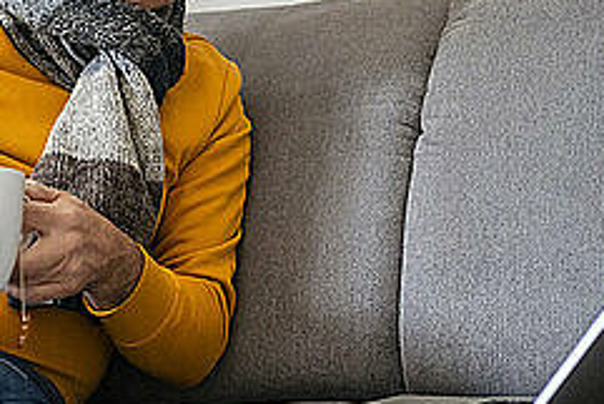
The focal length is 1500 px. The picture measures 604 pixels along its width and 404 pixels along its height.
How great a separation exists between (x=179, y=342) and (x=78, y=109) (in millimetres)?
266

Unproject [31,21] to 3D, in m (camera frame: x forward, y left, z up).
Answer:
(1.63, 0.30, 0.20)

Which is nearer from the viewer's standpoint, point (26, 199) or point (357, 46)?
point (26, 199)

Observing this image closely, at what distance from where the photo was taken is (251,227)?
1703mm

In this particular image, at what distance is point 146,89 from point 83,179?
0.15m

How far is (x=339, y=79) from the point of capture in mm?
1732

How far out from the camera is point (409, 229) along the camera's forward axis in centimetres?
162

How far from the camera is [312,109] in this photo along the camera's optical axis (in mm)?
1730

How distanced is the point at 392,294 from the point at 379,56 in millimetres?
288

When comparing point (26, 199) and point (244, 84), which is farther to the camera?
point (244, 84)

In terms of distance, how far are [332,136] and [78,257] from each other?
42 centimetres

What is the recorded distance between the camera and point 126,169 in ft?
5.00

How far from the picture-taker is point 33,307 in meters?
1.50

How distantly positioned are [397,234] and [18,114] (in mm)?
433

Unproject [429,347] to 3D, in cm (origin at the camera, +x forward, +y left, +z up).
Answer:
(157, -13, -15)

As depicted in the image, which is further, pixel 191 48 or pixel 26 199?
pixel 191 48

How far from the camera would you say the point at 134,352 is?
1.53 meters

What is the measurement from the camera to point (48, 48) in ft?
5.37

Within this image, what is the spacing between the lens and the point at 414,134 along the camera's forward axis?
170 cm

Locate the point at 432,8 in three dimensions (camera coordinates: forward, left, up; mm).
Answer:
(1791, -152, 228)

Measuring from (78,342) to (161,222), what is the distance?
7.7 inches
